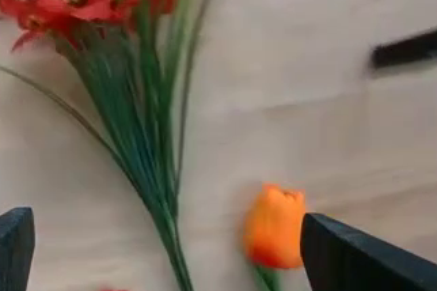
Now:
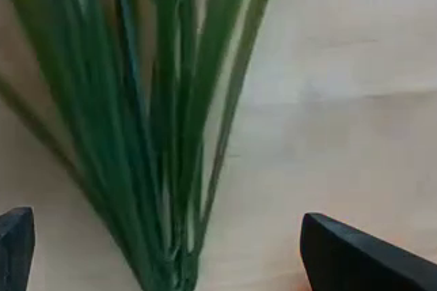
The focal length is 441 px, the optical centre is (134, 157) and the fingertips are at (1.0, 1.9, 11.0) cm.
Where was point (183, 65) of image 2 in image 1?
[156, 97]
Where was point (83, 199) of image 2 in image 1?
[117, 168]
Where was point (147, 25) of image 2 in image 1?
[139, 82]
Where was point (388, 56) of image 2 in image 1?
[271, 86]
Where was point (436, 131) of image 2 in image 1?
[309, 124]
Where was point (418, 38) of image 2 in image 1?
[286, 76]
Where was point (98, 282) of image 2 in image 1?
[125, 215]
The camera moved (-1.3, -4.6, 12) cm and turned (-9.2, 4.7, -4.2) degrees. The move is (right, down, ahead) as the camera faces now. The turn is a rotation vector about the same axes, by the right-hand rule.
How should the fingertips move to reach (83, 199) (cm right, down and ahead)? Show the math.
In image 1: (117, 168)
Lens distortion: small
With the camera's turn undone = (117, 168) rotated by (9.2, -4.7, 4.2) degrees = (82, 94)
Disparity in y = 94 − 199 = -105 px
Pixels from centre = 94 − 157 = -63 px
Depth = (focal length × move down − pixels from centre × move ahead) / disparity = (441 × (-4.6) − (-63) × 12) / (-105) = (-2028.6 − (-756)) / (-105) = -1272.6 / (-105) = 12.1 cm
Right of the camera = (x − centre x) × depth / focal length = (83 − 134) × 12.1 / 441 = -1.4 cm
Down from the camera = (y − centre y) × depth / focal length = (199 − 157) × 12.1 / 441 = 1.2 cm
Offset = (right, down, depth) − fingertips = (-1.4, 1.2, 12.1) − (1.0, 1.9, 11.0) = (-2.4, -0.7, 1.1) cm
Between the fingers? maybe
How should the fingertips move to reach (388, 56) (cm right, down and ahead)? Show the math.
In image 1: (271, 86)
Lens distortion: small
With the camera's turn undone = (271, 86) rotated by (9.2, -4.7, 4.2) degrees = (244, 23)
Disparity in x = 244 − 388 = -144 px
Pixels from centre = 244 − 134 = 110 px
Depth = (focal length × move right − pixels from centre × move ahead) / disparity = (441 × (-1.3) − 110 × 12) / (-144) = (-573.3 − 1320) / (-144) = -1893.3 / (-144) = 13.1 cm
Right of the camera = (x − centre x) × depth / focal length = (388 − 134) × 13.1 / 441 = 7.5 cm
Down from the camera = (y − centre y) × depth / focal length = (56 − 157) × 13.1 / 441 = -3.0 cm
Offset = (right, down, depth) − fingertips = (7.5, -3.0, 13.1) − (1.0, 1.9, 11.0) = (6.5, -4.9, 2.1) cm
Between the fingers? no
